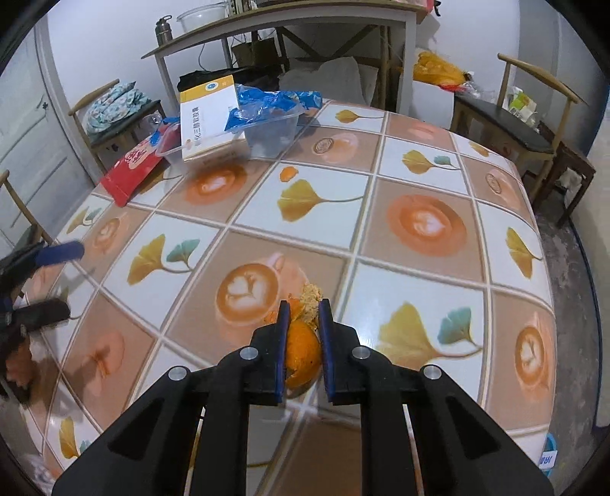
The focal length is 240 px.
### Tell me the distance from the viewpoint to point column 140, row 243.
18.0 centimetres

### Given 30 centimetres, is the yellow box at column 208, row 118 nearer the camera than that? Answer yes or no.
yes

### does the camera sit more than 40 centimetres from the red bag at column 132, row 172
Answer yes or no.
no

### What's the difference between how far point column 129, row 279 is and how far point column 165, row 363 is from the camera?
4.1 centimetres

